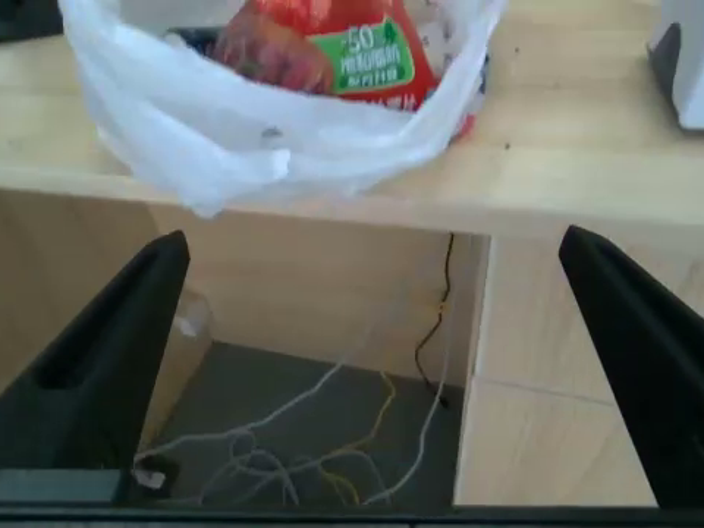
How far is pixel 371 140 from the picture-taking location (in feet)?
0.73

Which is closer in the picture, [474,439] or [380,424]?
[474,439]

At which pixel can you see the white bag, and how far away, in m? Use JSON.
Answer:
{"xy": [228, 125], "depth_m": 0.200}

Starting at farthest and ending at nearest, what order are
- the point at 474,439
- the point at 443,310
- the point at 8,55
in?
the point at 443,310, the point at 8,55, the point at 474,439

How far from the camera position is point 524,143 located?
281mm

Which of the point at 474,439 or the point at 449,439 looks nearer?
the point at 474,439

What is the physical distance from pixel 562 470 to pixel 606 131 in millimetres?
265

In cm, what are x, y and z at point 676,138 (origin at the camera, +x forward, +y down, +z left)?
(26.8, -6.9, -17.9)

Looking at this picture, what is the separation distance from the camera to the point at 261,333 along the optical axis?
53.56 inches

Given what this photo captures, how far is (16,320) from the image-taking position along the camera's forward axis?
843mm

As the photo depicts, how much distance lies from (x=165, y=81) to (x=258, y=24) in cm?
7.1

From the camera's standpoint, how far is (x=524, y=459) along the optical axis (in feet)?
1.29

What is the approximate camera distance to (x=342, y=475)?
115.2 cm

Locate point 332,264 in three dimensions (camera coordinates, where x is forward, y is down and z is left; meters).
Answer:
(1.083, 0.003, 0.045)

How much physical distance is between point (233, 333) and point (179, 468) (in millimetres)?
381

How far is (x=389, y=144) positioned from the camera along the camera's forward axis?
0.726 ft

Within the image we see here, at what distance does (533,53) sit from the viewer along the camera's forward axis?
1.226 feet

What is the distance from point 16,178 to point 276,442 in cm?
104.7
